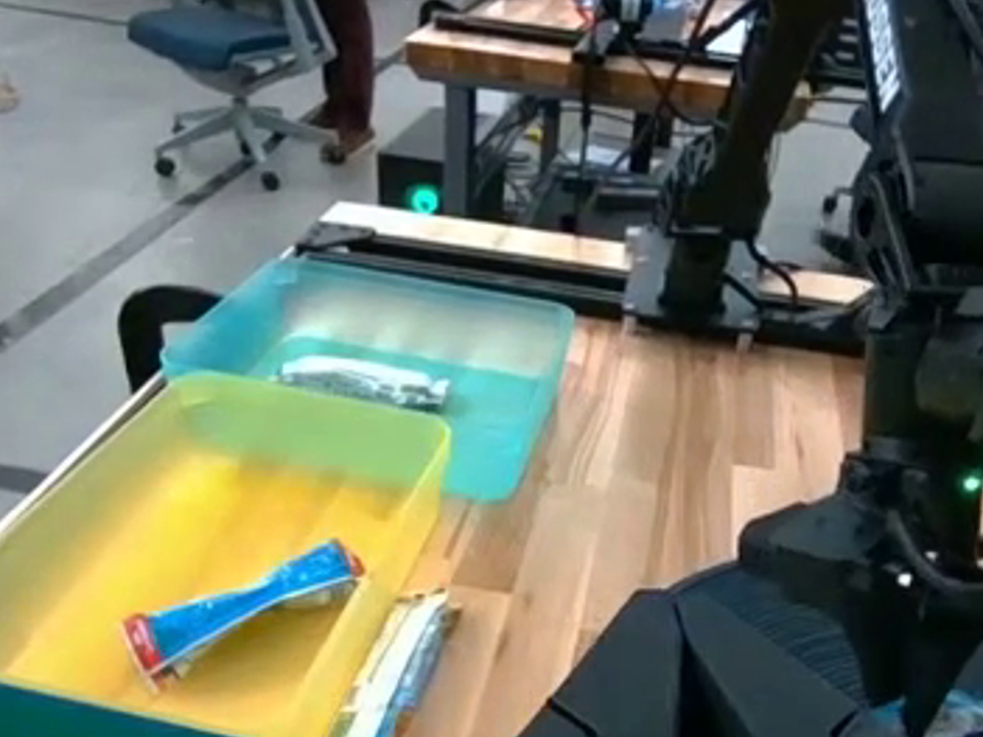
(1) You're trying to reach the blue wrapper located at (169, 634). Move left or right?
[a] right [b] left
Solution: b
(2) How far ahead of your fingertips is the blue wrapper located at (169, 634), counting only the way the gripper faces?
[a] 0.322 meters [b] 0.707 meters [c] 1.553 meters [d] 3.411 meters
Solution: a
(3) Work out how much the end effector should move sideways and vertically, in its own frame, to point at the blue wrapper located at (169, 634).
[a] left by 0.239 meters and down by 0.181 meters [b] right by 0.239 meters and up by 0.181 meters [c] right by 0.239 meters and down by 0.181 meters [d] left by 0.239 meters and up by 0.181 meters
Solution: a
